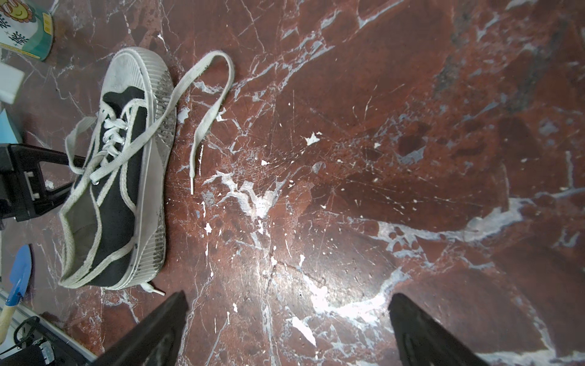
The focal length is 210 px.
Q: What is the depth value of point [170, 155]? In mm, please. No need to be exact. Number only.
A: 247
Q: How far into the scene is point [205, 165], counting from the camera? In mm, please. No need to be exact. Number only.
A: 226
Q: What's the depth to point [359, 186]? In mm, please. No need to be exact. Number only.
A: 164
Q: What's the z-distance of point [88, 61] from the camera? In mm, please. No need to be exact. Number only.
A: 313
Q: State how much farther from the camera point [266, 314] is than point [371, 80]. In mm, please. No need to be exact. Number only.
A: 40
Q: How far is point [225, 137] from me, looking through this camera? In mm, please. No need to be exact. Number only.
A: 215
